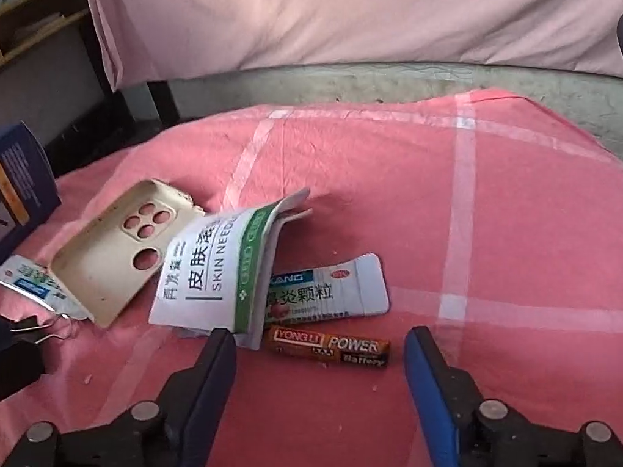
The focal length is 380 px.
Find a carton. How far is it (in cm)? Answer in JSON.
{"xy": [218, 276], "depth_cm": 12.2}
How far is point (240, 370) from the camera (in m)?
0.11
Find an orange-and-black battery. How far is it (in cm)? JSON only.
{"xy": [331, 346], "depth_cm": 11.2}
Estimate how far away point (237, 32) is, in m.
0.95
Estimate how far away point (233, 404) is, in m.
0.10
